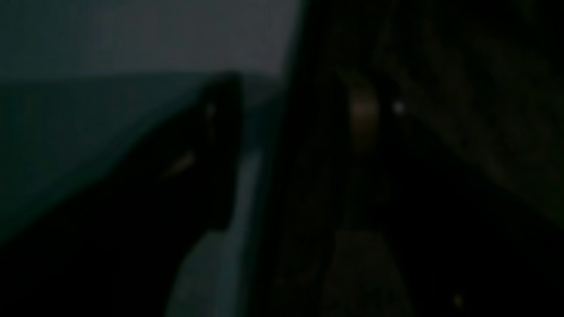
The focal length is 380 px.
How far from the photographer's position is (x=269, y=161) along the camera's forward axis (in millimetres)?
123

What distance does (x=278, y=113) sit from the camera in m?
0.122

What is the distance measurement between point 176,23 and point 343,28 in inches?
2.12

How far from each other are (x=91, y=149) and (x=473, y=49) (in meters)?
0.139

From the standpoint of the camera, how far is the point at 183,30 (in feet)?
0.389

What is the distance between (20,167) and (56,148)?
0.011 metres

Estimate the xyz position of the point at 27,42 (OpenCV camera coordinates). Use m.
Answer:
(-0.074, -0.034, 0.110)

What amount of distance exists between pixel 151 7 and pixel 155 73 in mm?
20

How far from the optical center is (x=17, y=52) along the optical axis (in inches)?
4.34

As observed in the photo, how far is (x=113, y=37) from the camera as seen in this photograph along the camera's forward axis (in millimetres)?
115

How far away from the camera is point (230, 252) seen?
0.408ft

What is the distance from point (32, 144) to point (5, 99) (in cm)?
1.5

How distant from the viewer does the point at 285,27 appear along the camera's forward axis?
121 mm

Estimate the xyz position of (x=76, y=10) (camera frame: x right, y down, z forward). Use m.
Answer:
(-0.061, -0.044, 0.111)

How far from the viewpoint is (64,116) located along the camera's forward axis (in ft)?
0.383

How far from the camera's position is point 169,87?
0.121 meters

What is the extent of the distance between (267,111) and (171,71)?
1.30 inches

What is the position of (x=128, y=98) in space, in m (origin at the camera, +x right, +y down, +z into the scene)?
(-0.048, -0.019, 0.119)
